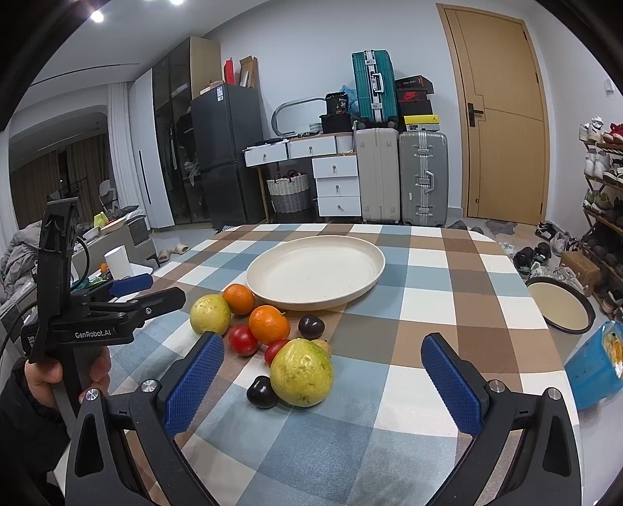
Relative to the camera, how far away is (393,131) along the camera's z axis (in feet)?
4.682

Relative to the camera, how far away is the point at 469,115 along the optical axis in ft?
5.022

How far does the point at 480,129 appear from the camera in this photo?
5.080 feet

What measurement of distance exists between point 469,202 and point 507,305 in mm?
2165

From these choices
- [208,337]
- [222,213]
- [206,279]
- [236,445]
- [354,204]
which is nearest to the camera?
[208,337]

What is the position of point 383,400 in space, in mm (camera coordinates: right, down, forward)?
(51, 109, 173)

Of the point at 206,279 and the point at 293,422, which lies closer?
the point at 293,422

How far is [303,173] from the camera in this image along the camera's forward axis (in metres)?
2.016

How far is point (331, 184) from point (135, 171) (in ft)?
10.381

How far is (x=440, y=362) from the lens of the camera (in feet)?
0.277

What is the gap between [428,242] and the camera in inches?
17.08

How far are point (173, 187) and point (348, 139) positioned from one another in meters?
2.319

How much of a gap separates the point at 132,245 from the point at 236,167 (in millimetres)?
1201

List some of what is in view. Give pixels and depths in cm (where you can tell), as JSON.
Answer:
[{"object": "cream plate", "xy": [315, 272], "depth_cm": 37.1}, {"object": "dark-rimmed bowl", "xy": [561, 307]}, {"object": "blue bag", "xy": [595, 369]}]

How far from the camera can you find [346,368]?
0.691 ft

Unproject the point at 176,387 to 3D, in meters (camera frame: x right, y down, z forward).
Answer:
(-0.050, 0.040, 0.063)

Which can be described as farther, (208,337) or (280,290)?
(280,290)

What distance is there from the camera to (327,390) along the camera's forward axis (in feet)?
0.533
